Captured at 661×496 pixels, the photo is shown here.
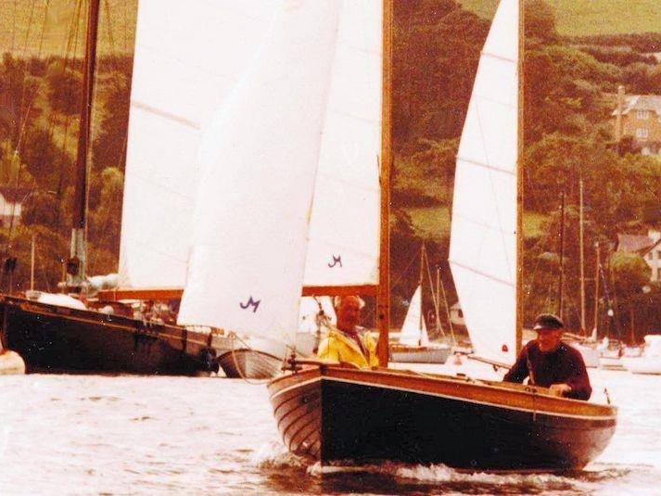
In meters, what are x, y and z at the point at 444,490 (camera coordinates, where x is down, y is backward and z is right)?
(2.75, -16.34, 1.29)

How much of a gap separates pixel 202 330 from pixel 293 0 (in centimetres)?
2797

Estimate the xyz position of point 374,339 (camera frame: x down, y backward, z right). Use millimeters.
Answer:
(1196, -18786, 580)

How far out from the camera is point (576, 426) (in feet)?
58.0

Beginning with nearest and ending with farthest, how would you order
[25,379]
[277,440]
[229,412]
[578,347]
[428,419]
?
[428,419]
[277,440]
[229,412]
[25,379]
[578,347]

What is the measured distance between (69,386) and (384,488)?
20.5 metres

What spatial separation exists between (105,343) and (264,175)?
2442 cm

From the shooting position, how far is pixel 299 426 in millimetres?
17123

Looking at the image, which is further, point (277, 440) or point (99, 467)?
point (277, 440)

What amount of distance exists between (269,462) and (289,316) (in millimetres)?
3227

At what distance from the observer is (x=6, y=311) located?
40.0m

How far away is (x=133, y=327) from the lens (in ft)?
136

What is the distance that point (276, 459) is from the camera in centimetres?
1910

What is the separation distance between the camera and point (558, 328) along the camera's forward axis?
17.4m

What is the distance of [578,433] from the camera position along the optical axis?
17883 mm

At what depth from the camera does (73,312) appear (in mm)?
40104

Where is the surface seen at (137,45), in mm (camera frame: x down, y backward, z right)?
(-5490, -39119, -5238)

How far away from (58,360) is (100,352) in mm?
1181

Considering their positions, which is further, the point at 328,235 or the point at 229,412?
the point at 229,412

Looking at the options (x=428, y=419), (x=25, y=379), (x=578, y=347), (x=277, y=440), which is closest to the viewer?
(x=428, y=419)

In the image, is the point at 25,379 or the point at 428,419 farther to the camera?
the point at 25,379

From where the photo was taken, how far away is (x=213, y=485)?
17162 mm

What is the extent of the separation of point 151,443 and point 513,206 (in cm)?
1019
